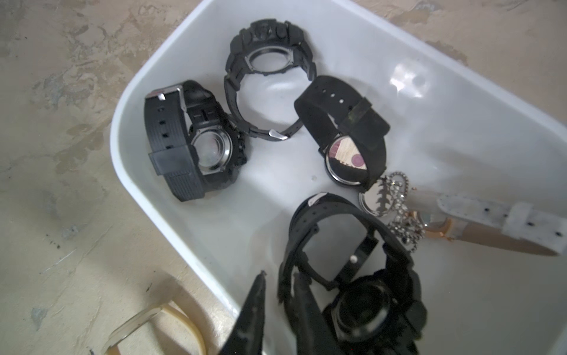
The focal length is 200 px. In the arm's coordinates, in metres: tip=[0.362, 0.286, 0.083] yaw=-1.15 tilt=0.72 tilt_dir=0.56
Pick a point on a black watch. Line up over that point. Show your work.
Black watch: pixel (270, 36)
Going straight down, the gripper lands at: (284, 282)
Error right in the picture ≈ -0.011 m
Error up in the picture ≈ 0.153 m
Picture right, in the arm's axes = (cos(yaw), sin(yaw)) = (cos(-1.15), sin(-1.15)) = (0.408, -0.913)
Picture up, in the arm's axes = (-sin(yaw), cos(yaw)) = (0.913, 0.408)
Move = error right × picture right + error up × picture up = -0.011 × (0.408, -0.913) + 0.153 × (0.913, 0.408) = (0.135, 0.072) m
Goal = tip + move = (0.362, 0.286) + (0.135, 0.072) = (0.497, 0.358) m
Distance to move = √(0.135² + 0.072²) = 0.153 m
Lined up to begin with (within 0.02 m)? 0.153 ≥ 0.02, so no
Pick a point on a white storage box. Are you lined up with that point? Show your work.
White storage box: pixel (469, 139)
Going straight down, the gripper lands at: (284, 282)
Error right in the picture ≈ 0.116 m
Error up in the picture ≈ 0.078 m
Picture right, in the arm's axes = (cos(yaw), sin(yaw)) = (cos(-1.15), sin(-1.15)) = (0.408, -0.913)
Picture up, in the arm's axes = (-sin(yaw), cos(yaw)) = (0.913, 0.408)
Move = error right × picture right + error up × picture up = 0.116 × (0.408, -0.913) + 0.078 × (0.913, 0.408) = (0.119, -0.074) m
Goal = tip + move = (0.362, 0.286) + (0.119, -0.074) = (0.481, 0.212) m
Distance to move = √(0.119² + (-0.074)²) = 0.140 m
Lined up (within 0.02 m)? 0.140 ≥ 0.02, so no
